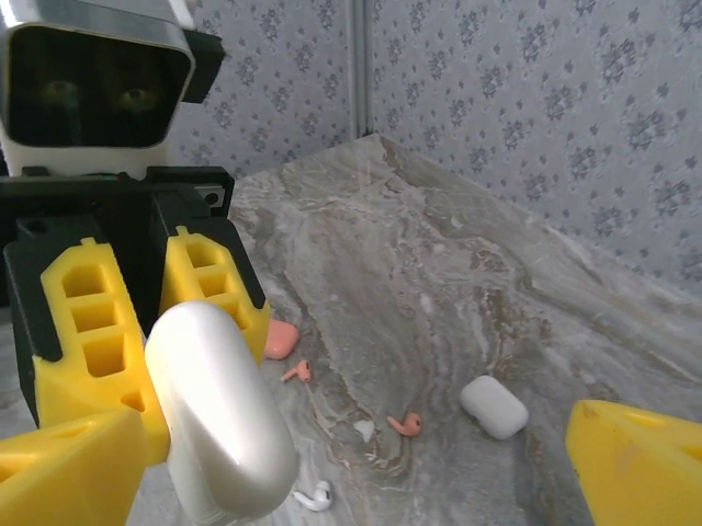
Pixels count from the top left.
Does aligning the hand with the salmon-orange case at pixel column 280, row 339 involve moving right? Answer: No.
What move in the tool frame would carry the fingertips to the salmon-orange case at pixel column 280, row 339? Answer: 81 mm to the left, 206 mm down, 313 mm forward.
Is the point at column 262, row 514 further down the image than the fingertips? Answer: Yes.
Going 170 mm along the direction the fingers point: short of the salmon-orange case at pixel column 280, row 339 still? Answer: Yes.
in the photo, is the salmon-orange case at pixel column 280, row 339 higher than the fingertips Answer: Yes.
